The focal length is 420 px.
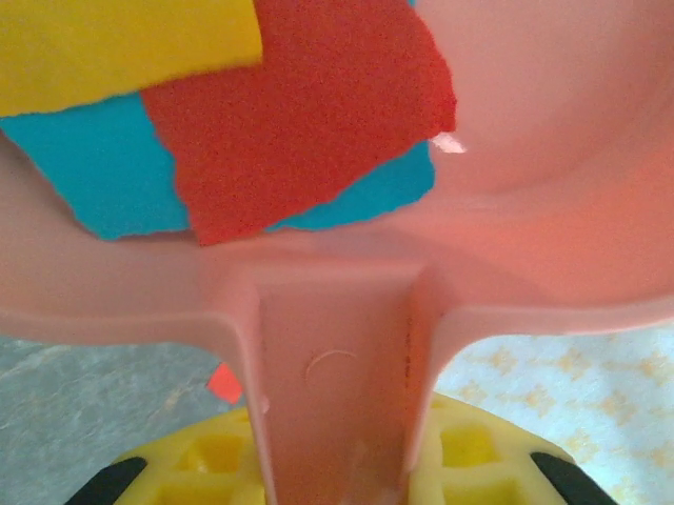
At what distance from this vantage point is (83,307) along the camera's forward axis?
5.2 centimetres

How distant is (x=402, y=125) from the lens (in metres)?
0.06

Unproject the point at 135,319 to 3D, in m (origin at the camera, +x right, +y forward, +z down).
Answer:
(-0.024, 0.051, 0.008)

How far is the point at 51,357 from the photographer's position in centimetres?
30.3

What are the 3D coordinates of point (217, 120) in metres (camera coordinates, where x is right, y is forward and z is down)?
(-0.017, 0.063, -0.020)

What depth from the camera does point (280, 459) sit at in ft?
0.22

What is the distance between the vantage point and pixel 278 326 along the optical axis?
60 mm

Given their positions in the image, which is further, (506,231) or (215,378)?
(215,378)

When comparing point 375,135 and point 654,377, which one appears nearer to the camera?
point 375,135

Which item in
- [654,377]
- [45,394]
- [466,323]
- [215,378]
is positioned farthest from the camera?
[654,377]

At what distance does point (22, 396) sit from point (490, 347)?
78.1 centimetres

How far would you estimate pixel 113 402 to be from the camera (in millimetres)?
339

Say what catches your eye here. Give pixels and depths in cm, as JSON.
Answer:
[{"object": "dustpan", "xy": [337, 347], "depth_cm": 6.1}]

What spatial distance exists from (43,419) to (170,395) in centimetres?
10.4

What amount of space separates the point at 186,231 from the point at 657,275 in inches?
2.80

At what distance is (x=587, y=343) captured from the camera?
74.8 cm

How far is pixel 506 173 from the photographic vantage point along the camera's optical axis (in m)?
0.08
